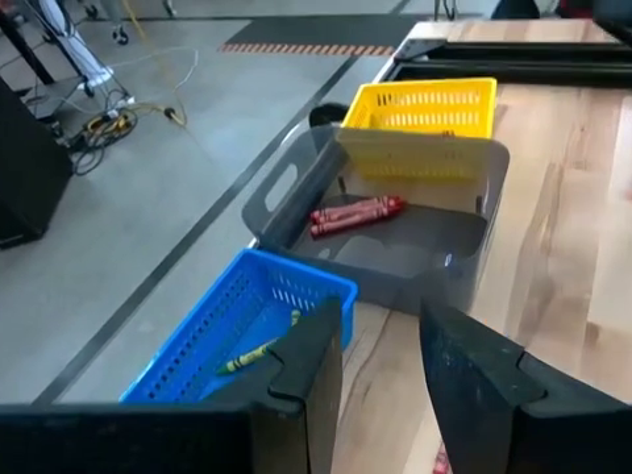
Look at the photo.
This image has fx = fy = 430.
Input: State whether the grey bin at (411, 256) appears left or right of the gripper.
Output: right
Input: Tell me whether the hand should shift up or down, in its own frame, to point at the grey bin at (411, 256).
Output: down
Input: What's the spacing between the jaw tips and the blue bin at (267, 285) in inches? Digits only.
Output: 10.8
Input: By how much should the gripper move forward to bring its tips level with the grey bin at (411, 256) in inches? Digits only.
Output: 10.4
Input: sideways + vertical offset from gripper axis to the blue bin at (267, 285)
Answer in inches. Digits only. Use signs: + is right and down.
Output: [-3.0, 4.2]
